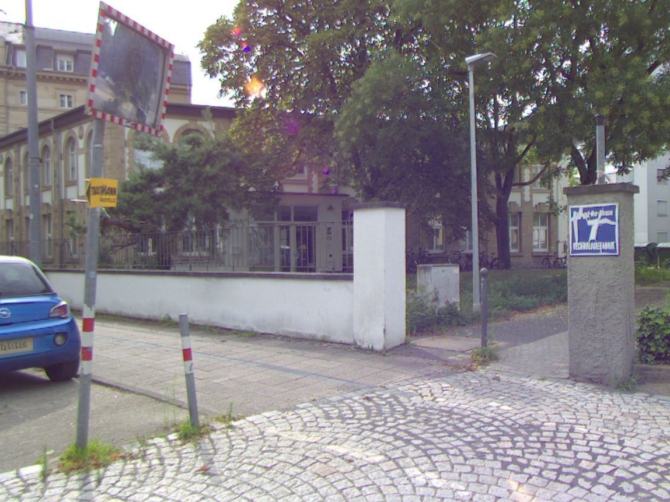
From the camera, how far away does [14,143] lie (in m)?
34.1

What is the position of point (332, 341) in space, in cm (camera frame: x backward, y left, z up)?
(-836, 2, -126)

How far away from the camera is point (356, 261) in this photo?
25.8ft

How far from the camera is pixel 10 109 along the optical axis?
49648 mm

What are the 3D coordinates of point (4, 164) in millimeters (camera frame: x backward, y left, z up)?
(-35939, 19560, 4930)

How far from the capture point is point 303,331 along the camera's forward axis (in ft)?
28.7

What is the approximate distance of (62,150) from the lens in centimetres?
2992

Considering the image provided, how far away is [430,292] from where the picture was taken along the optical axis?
9.51m

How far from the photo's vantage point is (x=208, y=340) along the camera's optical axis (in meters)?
9.90

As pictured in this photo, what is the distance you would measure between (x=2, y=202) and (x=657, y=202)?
55796 millimetres

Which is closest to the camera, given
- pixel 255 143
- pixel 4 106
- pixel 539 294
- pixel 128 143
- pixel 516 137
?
pixel 128 143

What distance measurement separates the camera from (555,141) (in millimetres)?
11312

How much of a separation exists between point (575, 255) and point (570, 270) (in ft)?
0.52

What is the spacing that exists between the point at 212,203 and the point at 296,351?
1668 centimetres

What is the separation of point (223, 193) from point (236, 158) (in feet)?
4.29

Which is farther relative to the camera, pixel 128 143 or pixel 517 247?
pixel 517 247

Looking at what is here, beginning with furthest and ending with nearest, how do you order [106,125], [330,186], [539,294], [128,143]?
[330,186], [539,294], [128,143], [106,125]

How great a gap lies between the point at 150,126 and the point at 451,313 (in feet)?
21.1

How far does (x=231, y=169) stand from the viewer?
2141cm

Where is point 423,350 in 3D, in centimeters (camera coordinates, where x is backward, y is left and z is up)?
(-774, -121, -130)

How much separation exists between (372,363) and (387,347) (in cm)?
33

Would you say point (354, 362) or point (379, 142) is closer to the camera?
point (354, 362)
